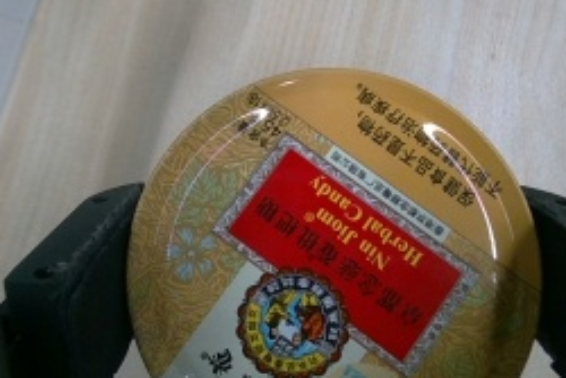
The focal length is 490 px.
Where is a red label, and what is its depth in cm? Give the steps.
Position in the image: (309, 225)
Edge pixels: (258, 188), (432, 318)
Size in pixels = √((432 - 258)² + (318 - 188)²) = 217 px
Physical size ≈ 3.4 cm
Depth = focal length × physical size / size in pixels = 490 × 3.4 / 217 = 7.7 cm
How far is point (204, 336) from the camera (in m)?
0.076
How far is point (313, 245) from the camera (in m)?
0.076
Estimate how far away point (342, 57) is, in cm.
14.5
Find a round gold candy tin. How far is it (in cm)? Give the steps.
Position in the image: (336, 268)
Edge pixels: (129, 264), (537, 259)
Size in pixels = √((537 - 129)² + (264 - 259)²) = 408 px
Physical size ≈ 6.6 cm
Depth = focal length × physical size / size in pixels = 490 × 6.6 / 408 = 7.9 cm
